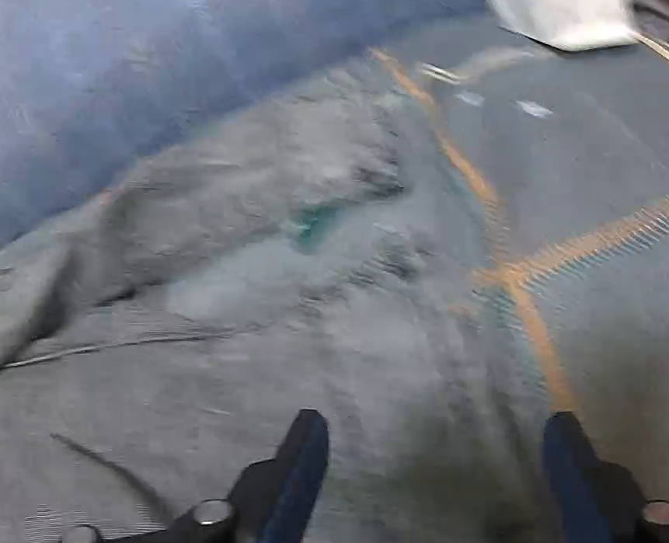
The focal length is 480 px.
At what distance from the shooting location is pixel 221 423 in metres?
0.224

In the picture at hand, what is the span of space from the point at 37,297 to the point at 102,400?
0.108 metres

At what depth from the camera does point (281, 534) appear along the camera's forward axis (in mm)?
79

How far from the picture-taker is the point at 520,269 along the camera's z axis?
8.48 inches

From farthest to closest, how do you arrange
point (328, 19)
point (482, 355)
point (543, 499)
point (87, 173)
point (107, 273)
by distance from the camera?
point (87, 173) → point (328, 19) → point (107, 273) → point (482, 355) → point (543, 499)

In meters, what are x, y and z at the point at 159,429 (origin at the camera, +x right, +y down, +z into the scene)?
(-0.094, 0.080, 0.230)

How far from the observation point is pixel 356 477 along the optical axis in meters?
0.187

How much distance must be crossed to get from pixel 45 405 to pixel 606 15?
0.513 metres

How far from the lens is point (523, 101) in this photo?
28.3 cm

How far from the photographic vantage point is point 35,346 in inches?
11.90

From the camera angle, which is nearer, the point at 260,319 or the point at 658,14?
the point at 260,319

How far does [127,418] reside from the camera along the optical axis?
0.783 ft

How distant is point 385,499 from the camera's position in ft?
0.582

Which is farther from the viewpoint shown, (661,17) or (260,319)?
(661,17)

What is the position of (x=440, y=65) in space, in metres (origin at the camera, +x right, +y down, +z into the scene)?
(0.076, -0.160, 0.339)

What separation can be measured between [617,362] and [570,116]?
167 millimetres

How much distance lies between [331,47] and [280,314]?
1.038 feet

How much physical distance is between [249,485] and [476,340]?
0.144m

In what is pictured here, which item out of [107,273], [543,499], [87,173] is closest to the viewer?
[543,499]

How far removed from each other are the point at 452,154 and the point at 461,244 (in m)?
0.062

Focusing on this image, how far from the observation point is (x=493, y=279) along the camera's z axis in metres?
0.217

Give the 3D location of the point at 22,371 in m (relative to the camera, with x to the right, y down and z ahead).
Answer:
(-0.235, 0.068, 0.294)

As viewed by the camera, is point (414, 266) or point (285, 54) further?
point (285, 54)
